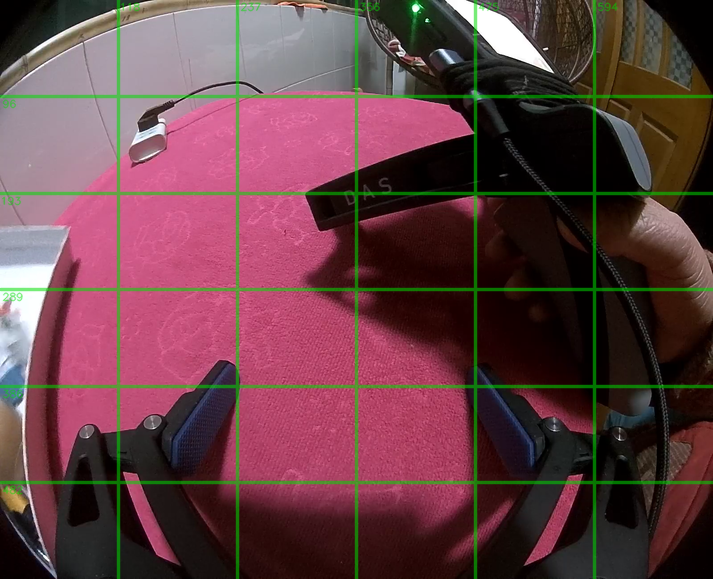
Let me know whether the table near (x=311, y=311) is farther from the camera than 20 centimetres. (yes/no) No.
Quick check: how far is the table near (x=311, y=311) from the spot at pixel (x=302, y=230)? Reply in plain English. Going straight from the table near (x=311, y=311) to the spot at pixel (x=302, y=230) covers 6.0 centimetres.
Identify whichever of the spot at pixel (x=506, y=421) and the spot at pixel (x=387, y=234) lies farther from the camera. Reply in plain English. Ranking the spot at pixel (x=506, y=421) and the spot at pixel (x=387, y=234) by depth, the farther comes out as the spot at pixel (x=387, y=234).
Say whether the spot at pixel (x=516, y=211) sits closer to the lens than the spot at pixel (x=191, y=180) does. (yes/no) Yes.
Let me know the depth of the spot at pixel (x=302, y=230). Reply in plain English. The distance from the camera to the spot at pixel (x=302, y=230) is 16.6 centimetres.
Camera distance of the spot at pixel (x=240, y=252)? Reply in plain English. Along the camera's viewing axis, the spot at pixel (x=240, y=252) is 15.5 centimetres out.
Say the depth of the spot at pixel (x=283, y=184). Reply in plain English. The photo places the spot at pixel (x=283, y=184) at a depth of 19.7 centimetres.
